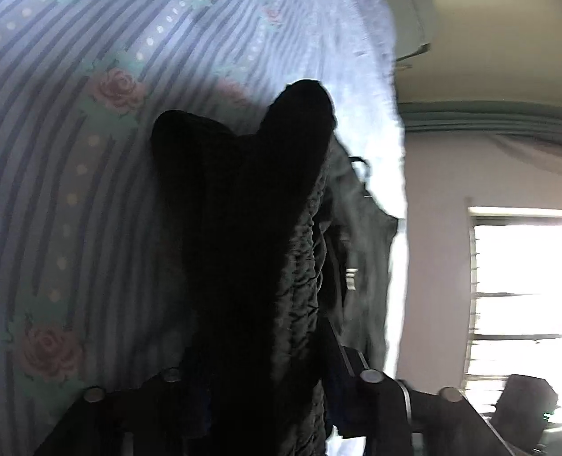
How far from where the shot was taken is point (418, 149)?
1736mm

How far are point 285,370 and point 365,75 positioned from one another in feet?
1.349

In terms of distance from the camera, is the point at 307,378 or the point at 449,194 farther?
the point at 449,194

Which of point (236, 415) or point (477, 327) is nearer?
point (236, 415)

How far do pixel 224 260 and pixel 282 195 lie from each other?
1.11 inches

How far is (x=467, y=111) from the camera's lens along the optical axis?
60.10 inches

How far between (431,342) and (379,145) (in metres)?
1.435

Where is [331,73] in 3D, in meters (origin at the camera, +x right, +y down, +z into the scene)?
(0.045, -0.137, 0.211)

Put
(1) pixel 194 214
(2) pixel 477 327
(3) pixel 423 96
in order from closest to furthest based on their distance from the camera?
(1) pixel 194 214
(2) pixel 477 327
(3) pixel 423 96

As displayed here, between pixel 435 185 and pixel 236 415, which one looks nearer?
pixel 236 415

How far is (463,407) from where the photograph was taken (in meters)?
0.052

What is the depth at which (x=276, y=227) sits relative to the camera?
87 millimetres

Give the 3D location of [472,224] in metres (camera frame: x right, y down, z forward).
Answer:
(1.224, -0.056, 1.442)

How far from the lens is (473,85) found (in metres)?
1.500

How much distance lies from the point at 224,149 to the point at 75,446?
0.346 ft

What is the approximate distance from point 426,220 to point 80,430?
6.015 feet

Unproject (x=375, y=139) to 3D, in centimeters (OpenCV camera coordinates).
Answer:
(14.0, -13.4, 37.7)

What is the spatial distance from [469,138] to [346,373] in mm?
2151

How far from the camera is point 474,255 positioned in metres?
1.386

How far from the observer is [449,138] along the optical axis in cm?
164.9

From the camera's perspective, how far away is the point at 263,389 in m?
0.074

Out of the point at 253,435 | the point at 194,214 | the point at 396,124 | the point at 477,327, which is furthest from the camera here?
the point at 477,327

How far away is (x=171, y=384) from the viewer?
0.065 m
